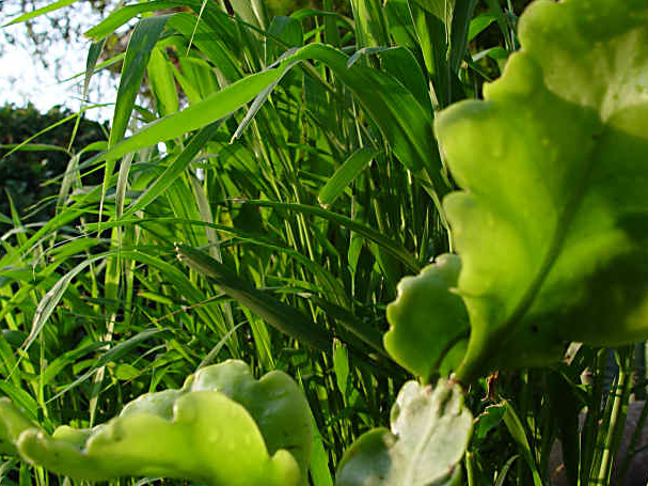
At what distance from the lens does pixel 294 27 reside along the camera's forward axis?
2.98ft

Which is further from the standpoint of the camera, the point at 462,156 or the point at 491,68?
the point at 491,68

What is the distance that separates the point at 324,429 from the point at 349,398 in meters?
0.08

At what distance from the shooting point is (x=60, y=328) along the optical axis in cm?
128

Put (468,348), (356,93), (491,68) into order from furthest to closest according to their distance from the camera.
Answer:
(491,68) → (356,93) → (468,348)

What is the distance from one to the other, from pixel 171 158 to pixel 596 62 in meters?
0.78

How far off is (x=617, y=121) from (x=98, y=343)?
92cm

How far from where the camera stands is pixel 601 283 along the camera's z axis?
0.25 meters

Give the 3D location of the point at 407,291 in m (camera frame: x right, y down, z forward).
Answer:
(0.03, 0.02, 0.26)

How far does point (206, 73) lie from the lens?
3.60ft

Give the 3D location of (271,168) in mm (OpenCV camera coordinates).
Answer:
(-64, -93, 845)

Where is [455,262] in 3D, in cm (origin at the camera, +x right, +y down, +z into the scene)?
(5, 1, 28)

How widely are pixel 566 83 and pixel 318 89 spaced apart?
636 millimetres

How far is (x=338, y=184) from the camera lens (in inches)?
26.1

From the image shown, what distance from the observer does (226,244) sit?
83 centimetres

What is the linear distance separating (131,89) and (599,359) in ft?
1.89

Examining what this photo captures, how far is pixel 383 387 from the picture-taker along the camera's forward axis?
2.53 ft

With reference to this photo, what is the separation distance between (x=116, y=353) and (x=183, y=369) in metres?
0.19

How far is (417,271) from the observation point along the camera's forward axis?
61 centimetres

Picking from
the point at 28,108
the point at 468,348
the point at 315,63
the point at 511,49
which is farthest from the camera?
the point at 28,108

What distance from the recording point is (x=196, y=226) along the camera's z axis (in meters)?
1.01

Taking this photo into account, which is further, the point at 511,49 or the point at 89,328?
the point at 89,328

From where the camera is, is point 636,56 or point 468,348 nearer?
point 636,56
